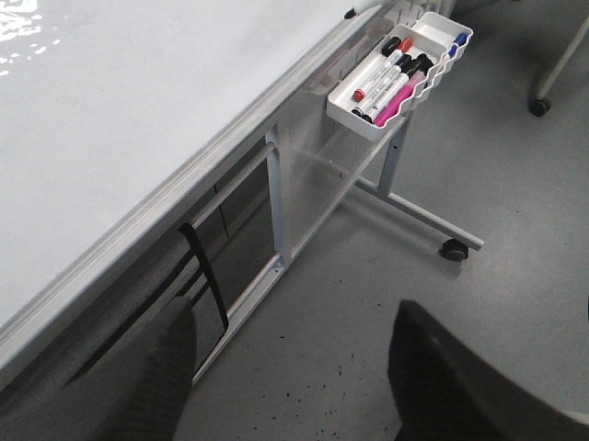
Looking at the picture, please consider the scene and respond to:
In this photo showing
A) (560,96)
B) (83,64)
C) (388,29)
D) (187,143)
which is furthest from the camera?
(560,96)

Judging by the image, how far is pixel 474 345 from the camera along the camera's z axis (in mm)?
1080

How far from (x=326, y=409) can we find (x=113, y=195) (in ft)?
2.767

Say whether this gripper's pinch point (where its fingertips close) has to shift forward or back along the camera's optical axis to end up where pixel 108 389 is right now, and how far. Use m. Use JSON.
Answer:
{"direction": "back", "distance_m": 0.045}

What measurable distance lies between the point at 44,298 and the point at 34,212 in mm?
54

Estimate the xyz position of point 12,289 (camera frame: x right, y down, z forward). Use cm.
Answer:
(-16.8, 5.2, 27.3)

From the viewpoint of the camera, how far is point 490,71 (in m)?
1.606

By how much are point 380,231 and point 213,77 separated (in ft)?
3.165

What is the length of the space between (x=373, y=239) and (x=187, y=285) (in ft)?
2.707

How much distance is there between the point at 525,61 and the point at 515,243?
2.545ft

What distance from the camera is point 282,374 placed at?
1.031m

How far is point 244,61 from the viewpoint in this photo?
367 mm

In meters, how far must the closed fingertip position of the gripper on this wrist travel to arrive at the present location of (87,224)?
0.227

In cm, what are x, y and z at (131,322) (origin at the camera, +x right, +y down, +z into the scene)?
(-15.3, 11.3, 42.5)

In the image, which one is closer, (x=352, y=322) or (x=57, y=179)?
(x=57, y=179)

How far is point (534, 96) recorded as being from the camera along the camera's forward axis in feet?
5.052

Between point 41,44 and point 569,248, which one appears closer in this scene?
point 41,44

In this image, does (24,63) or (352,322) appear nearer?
(24,63)

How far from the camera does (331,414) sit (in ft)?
3.237

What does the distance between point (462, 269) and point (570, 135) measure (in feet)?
2.071

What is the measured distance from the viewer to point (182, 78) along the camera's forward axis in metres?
0.332

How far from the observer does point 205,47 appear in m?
0.342

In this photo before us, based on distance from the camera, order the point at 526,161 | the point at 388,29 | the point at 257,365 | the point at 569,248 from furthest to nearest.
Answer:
the point at 526,161
the point at 569,248
the point at 257,365
the point at 388,29

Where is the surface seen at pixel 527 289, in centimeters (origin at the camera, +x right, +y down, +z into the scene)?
(58.9, 22.2, 116.0)

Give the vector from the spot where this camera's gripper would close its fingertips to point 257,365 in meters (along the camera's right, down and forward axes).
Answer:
(-0.086, 0.340, 0.925)

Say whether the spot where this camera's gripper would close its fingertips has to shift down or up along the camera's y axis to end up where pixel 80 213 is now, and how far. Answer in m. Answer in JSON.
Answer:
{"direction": "up", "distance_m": 0.026}

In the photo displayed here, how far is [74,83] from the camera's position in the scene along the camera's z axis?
283 millimetres
